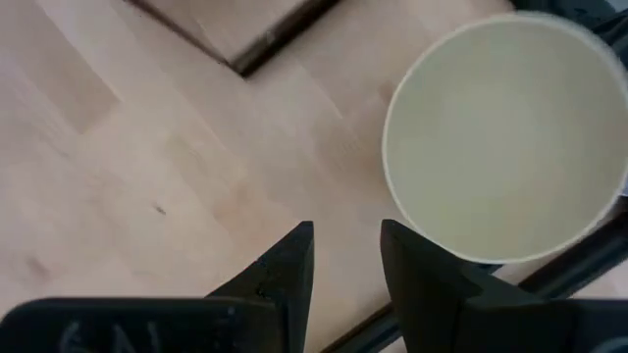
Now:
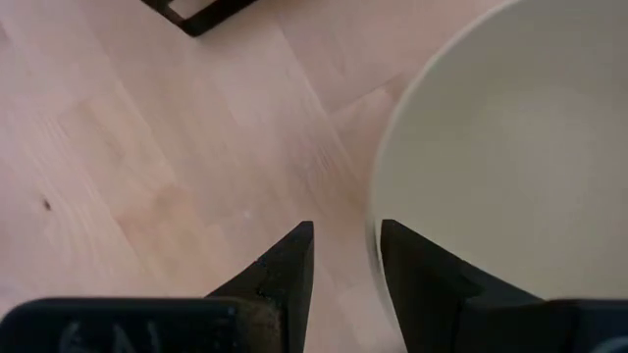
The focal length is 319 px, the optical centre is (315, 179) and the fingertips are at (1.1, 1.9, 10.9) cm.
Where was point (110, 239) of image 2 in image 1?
[207, 226]
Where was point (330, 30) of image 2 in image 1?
[335, 60]
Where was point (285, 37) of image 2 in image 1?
[305, 69]
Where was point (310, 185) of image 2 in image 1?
[341, 166]
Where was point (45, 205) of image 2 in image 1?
[159, 210]
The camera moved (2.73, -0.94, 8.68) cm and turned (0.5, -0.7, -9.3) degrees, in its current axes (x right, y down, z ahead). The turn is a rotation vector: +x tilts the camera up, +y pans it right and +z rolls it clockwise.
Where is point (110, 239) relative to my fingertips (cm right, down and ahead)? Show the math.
Match in image 1: (207, 226)
Lens distortion: small
With the camera's turn undone = (207, 226) rotated by (-0.5, 0.7, 9.3) degrees = (205, 211)
Disparity in x = 205 - 110 = 95 px
Pixels from centre = 205 - 315 = -110 px
Depth = (focal length * move right - pixels from centre * move ahead) / disparity = (319 * 2.73 - (-110) * 8.68) / 95 = (870.87 - (-954.8)) / 95 = 1825.67 / 95 = 19.2 cm
Right of the camera = (x - centre x) * depth / focal length = (110 - 315) * 19.2 / 319 = -12.3 cm
Down from the camera = (y - centre y) * depth / focal length = (239 - 179) * 19.2 / 319 = 3.6 cm
Offset = (right, down, depth) - fingertips = (-12.3, 3.6, 19.2) - (1.1, 1.9, 10.9) = (-13.4, 1.7, 8.3) cm
Would the fingertips close on that exact spot? no
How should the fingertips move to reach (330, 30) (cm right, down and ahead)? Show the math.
Match in image 1: (335, 60)
Lens distortion: small
With the camera's turn undone = (335, 60) rotated by (-0.5, 0.7, 9.3) degrees = (358, 68)
Disparity in y = 68 - 30 = 38 px
Pixels from centre = 68 - 179 = -111 px
Depth = (focal length * move down - pixels from centre * move ahead) / disparity = (319 * (-0.94) - (-111) * 8.68) / 38 = (-299.86 - (-963.48)) / 38 = 663.62 / 38 = 17.5 cm
Right of the camera = (x - centre x) * depth / focal length = (330 - 315) * 17.5 / 319 = 0.8 cm
Down from the camera = (y - centre y) * depth / focal length = (30 - 179) * 17.5 / 319 = -8.2 cm
Offset = (right, down, depth) - fingertips = (0.8, -8.2, 17.5) - (1.1, 1.9, 10.9) = (-0.3, -10.1, 6.6) cm
Would the fingertips close on that exact spot? no
